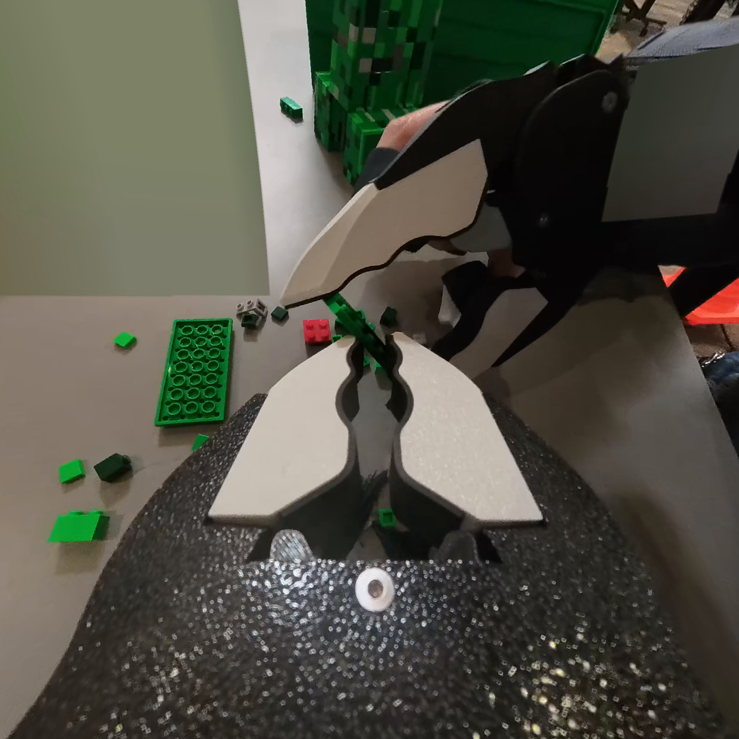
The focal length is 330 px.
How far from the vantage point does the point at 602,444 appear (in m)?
0.200

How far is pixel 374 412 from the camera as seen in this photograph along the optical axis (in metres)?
0.190

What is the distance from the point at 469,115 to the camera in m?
0.109

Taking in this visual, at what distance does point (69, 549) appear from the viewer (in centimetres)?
14.2

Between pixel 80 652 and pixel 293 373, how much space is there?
0.069 metres

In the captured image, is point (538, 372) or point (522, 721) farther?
point (538, 372)

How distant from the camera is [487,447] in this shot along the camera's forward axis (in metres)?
0.079

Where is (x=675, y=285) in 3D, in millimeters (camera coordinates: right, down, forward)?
(430, -119, 458)

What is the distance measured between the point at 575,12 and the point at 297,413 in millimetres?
446

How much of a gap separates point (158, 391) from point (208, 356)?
3.1 cm

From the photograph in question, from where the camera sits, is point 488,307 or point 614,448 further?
point 614,448

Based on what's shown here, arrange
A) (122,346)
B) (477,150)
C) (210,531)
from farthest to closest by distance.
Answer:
(122,346) → (477,150) → (210,531)

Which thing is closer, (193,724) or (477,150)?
(193,724)

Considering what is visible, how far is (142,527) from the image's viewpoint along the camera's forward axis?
6.2 cm

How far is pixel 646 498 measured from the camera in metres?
0.187

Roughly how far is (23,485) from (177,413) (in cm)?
6.7

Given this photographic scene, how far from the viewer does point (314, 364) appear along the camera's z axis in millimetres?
107

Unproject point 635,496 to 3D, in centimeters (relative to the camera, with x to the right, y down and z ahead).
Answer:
(15.0, 7.1, 18.7)

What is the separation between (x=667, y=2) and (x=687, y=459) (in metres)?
5.934

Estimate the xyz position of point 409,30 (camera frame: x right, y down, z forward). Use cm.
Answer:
(2.8, -23.5, 22.1)

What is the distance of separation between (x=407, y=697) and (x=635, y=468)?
218mm

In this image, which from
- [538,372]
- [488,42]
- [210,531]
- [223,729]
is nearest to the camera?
[223,729]

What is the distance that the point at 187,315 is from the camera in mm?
202
